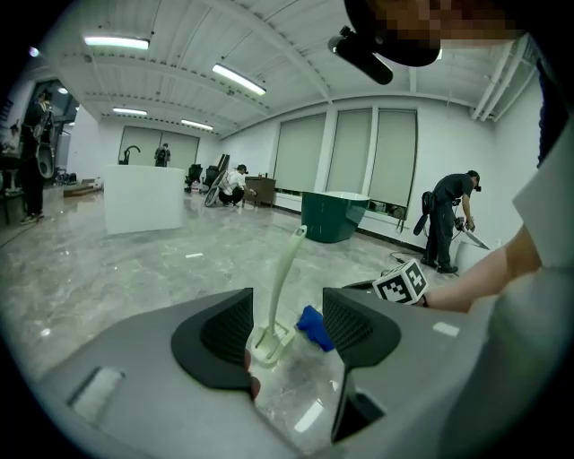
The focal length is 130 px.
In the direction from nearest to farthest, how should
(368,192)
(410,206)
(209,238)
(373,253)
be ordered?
1. (209,238)
2. (373,253)
3. (410,206)
4. (368,192)

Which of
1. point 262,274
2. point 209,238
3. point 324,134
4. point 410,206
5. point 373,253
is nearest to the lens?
point 262,274

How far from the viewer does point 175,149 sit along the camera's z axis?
13.921 ft

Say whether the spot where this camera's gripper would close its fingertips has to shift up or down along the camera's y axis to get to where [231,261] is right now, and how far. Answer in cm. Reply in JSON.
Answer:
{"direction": "down", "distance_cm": 17.3}

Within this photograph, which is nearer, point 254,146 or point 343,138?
point 343,138

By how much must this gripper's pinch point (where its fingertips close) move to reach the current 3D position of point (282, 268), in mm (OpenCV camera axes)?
(-22, 24, 124)

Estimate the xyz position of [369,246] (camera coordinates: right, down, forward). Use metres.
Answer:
(1.009, 0.277, 1.570)

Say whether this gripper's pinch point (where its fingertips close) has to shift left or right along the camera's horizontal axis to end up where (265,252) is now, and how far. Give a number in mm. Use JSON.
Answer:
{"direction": "left", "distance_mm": 188}

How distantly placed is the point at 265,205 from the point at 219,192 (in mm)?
1412

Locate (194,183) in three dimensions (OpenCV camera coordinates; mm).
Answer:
(-2918, -1286, 3534)

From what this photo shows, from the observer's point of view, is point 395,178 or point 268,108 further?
point 268,108

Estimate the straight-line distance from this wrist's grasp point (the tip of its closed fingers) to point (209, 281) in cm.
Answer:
65.4

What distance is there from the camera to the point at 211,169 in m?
4.53

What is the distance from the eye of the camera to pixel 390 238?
1.95 metres

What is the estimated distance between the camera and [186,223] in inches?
49.25

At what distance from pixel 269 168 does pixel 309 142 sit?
4.360ft

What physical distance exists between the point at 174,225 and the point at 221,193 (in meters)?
1.61

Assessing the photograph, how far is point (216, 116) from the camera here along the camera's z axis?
11.792 ft

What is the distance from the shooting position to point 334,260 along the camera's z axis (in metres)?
1.07

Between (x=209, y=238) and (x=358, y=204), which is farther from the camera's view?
(x=358, y=204)

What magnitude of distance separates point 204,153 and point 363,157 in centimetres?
634.1

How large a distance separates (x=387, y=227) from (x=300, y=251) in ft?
5.82

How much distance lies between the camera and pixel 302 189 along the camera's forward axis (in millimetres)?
3155

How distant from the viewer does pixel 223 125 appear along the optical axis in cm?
399.0

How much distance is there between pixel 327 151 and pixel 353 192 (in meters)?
1.02

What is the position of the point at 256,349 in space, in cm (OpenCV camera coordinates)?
(-9.5, 35.1, 29.7)

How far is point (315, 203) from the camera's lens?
1.31 m
